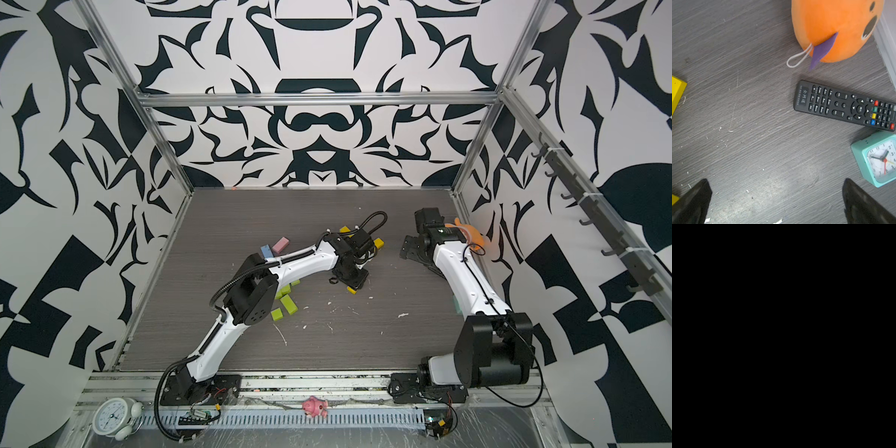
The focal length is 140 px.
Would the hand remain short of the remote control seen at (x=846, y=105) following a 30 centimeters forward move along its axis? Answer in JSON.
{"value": false}

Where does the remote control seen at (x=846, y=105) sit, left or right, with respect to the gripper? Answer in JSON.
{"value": "right"}

